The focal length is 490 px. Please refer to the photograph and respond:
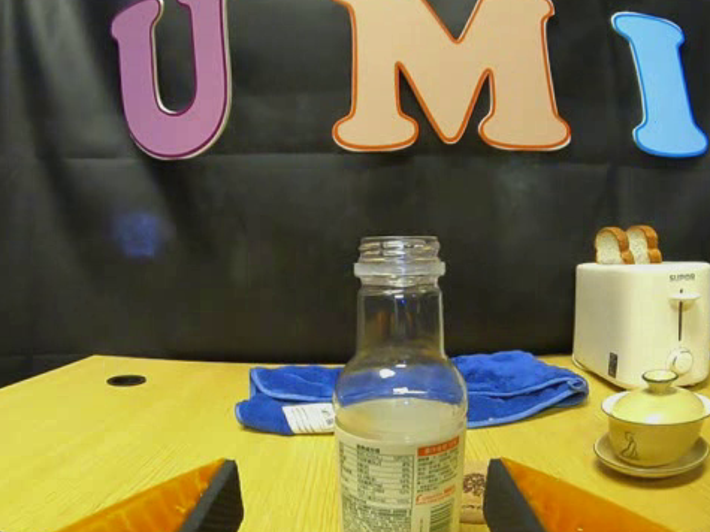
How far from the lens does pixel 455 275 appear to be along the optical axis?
2.097 ft

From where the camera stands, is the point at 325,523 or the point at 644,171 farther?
the point at 644,171

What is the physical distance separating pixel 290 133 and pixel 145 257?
286mm

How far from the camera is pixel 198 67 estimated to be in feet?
1.78

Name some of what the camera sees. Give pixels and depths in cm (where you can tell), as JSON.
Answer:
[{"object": "wooden table", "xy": [9, 455], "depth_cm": 30.7}, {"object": "small round coaster", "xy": [476, 492]}, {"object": "teacup", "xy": [656, 426], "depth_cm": 25.0}, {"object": "clear uncapped water bottle", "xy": [399, 434]}]

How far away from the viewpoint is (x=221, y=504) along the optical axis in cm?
12.3

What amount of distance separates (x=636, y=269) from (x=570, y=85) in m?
0.33

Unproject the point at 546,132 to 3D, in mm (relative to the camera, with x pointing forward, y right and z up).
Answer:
(599, 263, 210)

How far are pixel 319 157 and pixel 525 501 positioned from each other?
563 millimetres

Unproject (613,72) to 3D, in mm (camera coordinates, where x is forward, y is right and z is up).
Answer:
(591, 389, 332)

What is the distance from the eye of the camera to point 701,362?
1.427 ft

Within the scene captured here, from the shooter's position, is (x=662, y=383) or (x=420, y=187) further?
(x=420, y=187)

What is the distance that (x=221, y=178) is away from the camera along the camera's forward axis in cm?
62.2

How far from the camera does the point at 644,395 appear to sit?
28.4 centimetres

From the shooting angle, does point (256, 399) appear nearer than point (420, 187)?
Yes

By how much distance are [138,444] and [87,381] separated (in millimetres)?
249

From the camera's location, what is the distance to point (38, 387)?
0.51m

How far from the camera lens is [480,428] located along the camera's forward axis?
41.9cm
